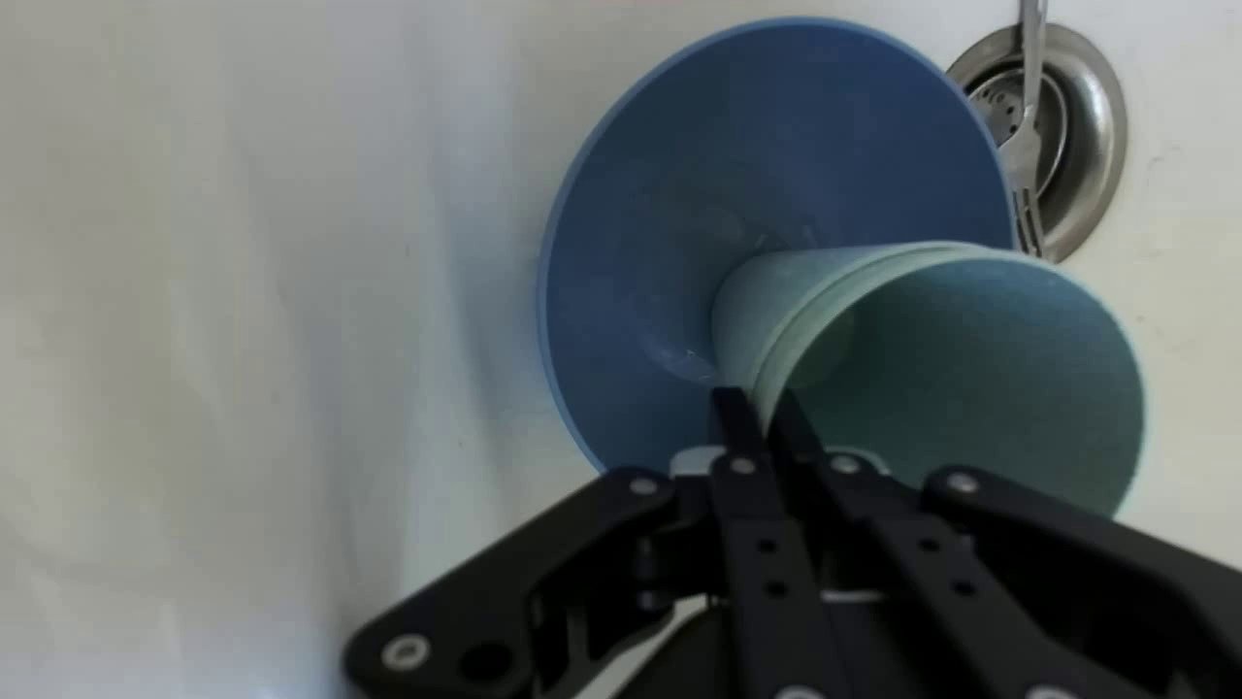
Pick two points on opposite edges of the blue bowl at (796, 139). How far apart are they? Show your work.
Physical size ≈ 15.6 cm
Edge pixels: (540, 347), (950, 82)
Size in pixels = √((950 − 540)² + (347 − 82)²) = 488 px
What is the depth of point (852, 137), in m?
0.26
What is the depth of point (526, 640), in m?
0.09
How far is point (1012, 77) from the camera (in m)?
0.32
